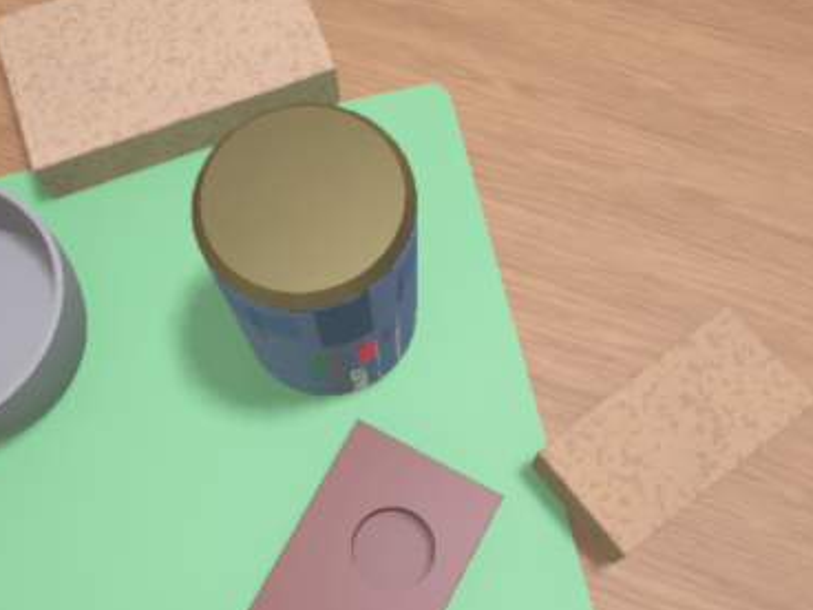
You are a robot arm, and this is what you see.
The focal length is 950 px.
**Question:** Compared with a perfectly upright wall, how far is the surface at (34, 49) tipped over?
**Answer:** Approx. 90°.

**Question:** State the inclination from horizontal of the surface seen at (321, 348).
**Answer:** Approx. 90°.

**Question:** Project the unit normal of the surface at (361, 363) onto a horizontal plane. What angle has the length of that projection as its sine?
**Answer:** Approx. 90°.

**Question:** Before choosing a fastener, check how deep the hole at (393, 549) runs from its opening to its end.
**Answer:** Approx. 9 mm.

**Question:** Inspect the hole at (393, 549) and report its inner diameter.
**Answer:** Approx. 33 mm.

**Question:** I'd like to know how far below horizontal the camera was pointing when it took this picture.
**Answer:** Approx. 69°.

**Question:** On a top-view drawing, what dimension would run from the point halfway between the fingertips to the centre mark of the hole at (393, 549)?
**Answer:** Approx. 48 mm.

